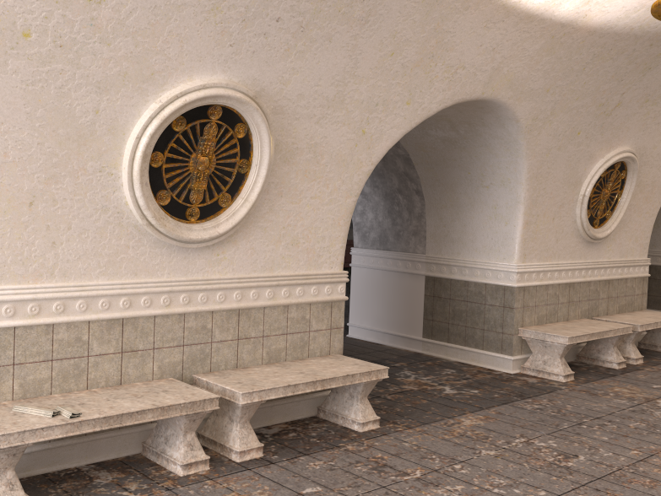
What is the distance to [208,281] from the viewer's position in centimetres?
559

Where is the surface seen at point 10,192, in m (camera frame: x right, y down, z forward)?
(-1.95, -0.34, 4.47)

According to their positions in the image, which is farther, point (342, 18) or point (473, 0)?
point (473, 0)

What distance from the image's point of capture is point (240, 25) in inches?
193

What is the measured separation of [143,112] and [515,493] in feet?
11.3

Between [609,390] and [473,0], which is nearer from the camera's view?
[473,0]

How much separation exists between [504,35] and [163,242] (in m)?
3.39

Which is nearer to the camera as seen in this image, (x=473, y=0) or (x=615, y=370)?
(x=473, y=0)

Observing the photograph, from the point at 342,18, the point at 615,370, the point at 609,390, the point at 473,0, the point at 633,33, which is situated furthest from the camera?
the point at 615,370

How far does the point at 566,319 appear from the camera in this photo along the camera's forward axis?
365 inches

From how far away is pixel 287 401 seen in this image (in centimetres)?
621

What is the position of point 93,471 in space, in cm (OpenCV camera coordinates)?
(-156, 147, 490)

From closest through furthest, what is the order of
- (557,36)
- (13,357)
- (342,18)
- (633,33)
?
(13,357) → (342,18) → (557,36) → (633,33)

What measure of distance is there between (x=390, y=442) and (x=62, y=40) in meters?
3.73

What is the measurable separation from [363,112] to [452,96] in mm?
1007

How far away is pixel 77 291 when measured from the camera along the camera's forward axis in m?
4.88

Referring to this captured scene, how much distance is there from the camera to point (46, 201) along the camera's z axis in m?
4.63

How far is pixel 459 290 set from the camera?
9.04m

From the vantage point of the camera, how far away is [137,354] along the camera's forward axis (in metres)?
5.23

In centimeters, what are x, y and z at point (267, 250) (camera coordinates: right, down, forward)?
(-51, 2, 596)

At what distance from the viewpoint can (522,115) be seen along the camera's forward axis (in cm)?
752

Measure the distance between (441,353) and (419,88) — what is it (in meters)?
3.97

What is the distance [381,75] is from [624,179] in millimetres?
4999
